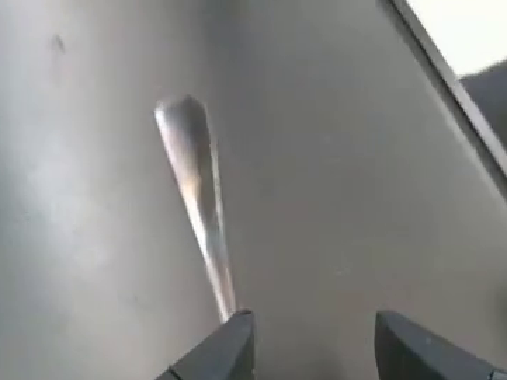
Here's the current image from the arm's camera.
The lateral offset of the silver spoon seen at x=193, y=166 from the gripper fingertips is 3.9 centimeters left.
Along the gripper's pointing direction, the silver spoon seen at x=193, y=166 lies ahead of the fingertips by 6.1 centimeters.
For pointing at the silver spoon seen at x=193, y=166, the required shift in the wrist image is up.
